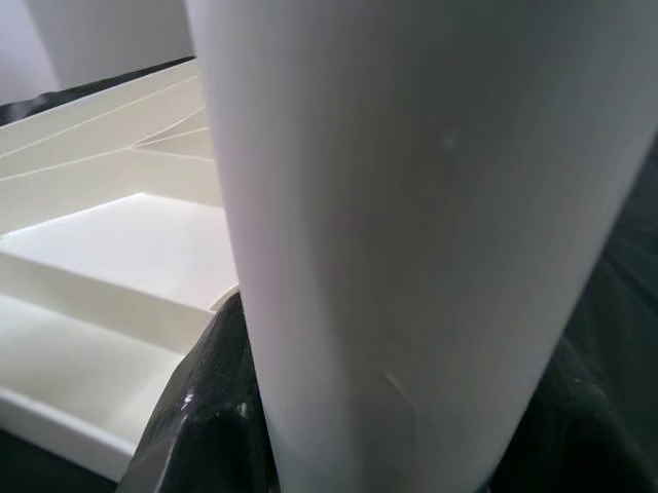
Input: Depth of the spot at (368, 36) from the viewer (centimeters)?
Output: About 4.2 cm
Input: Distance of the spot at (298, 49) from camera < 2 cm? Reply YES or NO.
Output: NO
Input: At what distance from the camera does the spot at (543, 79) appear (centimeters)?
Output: About 4.3 cm
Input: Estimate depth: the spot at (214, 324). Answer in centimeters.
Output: About 6.7 cm
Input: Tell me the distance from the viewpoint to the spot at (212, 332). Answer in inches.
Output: About 2.6 in
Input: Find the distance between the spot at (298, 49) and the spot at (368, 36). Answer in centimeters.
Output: About 0.8 cm
